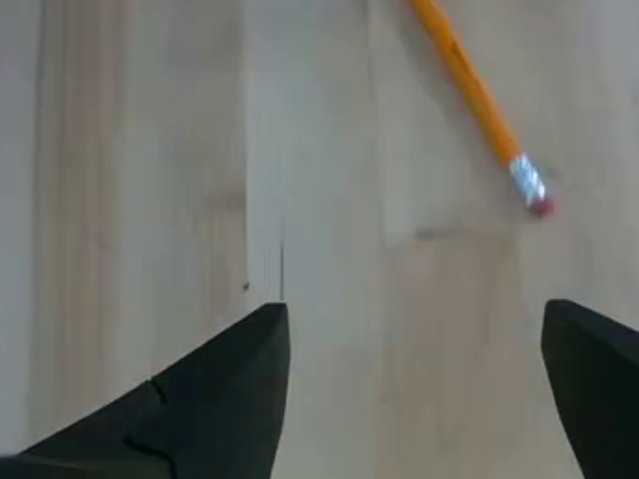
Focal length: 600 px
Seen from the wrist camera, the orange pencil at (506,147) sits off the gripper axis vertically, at 1.1cm up.
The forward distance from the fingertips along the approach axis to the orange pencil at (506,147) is 10.4cm.
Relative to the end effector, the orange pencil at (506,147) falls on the right.
